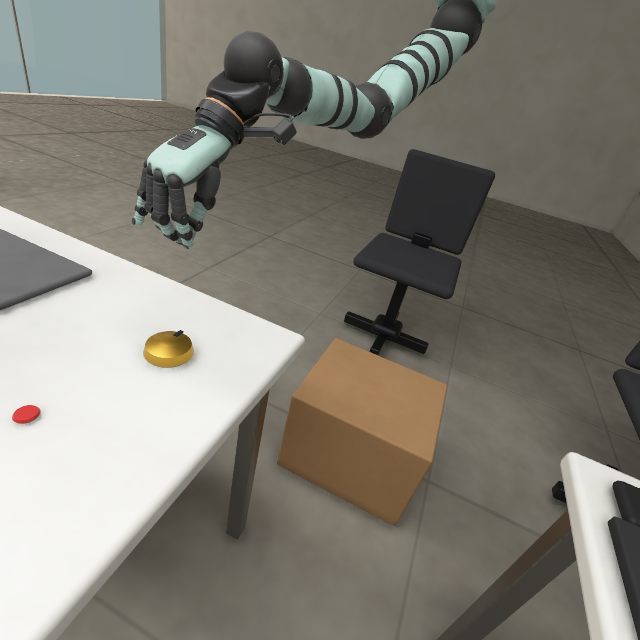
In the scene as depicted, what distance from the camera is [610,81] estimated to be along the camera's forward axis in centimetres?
528.8

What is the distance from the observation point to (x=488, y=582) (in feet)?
3.789

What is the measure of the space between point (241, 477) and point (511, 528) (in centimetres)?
100.6

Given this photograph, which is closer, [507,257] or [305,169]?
[507,257]

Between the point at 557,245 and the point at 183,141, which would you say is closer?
the point at 183,141

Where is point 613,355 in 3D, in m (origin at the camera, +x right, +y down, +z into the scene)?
(2.004, 0.242, 2.568)

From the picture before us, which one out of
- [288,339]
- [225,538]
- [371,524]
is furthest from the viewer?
[371,524]

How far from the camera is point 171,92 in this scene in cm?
796.5

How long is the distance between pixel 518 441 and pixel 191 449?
5.393 feet

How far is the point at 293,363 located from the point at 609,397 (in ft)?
5.941

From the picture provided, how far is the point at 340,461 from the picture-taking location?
1.201 meters

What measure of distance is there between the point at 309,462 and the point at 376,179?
5.391 m

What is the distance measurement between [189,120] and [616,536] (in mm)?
7969

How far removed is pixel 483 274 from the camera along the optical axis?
3.353 metres

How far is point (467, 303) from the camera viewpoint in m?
2.785

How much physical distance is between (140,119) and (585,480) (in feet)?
23.730

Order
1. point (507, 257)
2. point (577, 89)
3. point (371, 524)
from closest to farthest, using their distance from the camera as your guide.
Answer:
point (371, 524), point (507, 257), point (577, 89)

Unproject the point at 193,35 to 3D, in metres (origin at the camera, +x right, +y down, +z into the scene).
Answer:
(-2.443, -5.495, 7.264)

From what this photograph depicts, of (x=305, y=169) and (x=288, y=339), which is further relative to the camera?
(x=305, y=169)

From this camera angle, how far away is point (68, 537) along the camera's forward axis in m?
0.382

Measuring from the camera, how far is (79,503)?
41.1cm

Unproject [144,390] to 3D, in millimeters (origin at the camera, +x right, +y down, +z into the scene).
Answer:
(-260, 105, 558)

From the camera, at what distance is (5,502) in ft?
1.303
